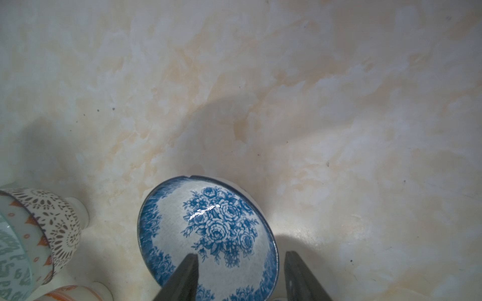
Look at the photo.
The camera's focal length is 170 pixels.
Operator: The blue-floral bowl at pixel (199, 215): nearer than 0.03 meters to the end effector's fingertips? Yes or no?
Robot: No
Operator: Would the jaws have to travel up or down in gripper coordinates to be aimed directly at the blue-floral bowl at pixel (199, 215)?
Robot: Down
